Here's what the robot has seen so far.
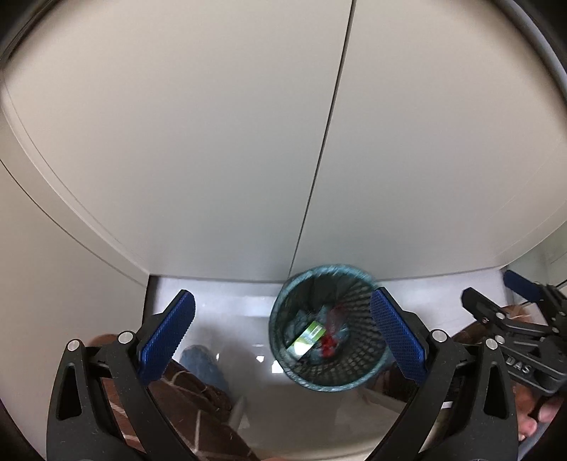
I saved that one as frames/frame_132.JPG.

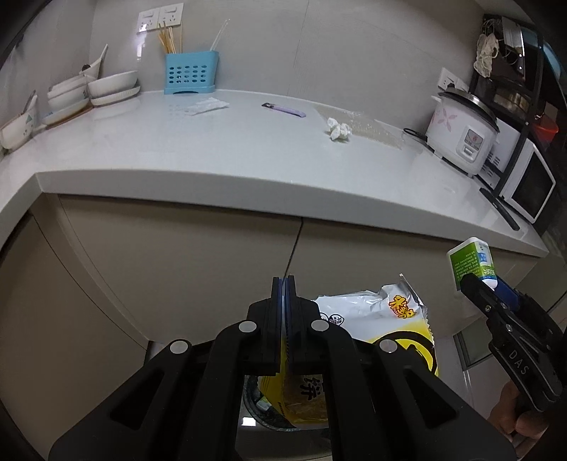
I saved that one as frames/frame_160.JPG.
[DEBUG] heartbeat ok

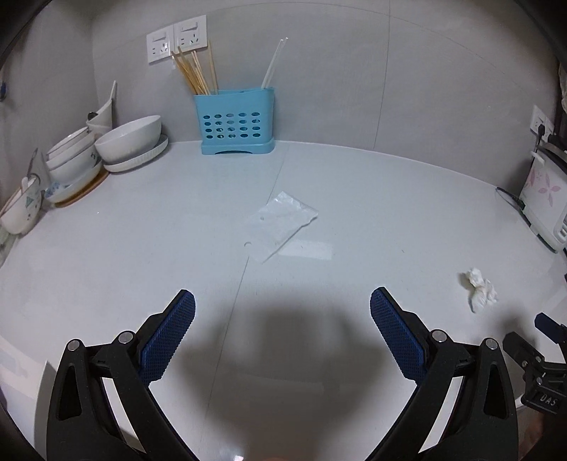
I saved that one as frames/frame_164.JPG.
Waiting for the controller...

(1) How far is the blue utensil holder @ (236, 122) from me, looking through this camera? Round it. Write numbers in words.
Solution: Thirty-eight centimetres.
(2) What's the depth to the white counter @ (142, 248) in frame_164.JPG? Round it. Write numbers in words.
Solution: Twenty-three centimetres.
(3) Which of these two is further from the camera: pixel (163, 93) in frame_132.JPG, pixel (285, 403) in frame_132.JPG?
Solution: Pixel (285, 403) in frame_132.JPG.
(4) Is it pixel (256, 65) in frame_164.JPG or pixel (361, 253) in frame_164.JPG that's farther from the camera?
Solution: Pixel (256, 65) in frame_164.JPG.
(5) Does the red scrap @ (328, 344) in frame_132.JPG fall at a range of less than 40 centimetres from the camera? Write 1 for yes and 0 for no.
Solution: 0
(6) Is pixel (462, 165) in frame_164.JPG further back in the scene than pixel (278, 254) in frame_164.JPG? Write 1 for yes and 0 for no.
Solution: 1
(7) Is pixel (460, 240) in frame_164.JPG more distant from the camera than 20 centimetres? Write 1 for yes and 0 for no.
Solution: 1
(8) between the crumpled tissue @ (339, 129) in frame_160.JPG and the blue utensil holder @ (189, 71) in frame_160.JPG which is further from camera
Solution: The blue utensil holder.
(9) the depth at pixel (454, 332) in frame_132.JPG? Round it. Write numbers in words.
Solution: Sixty-two centimetres.
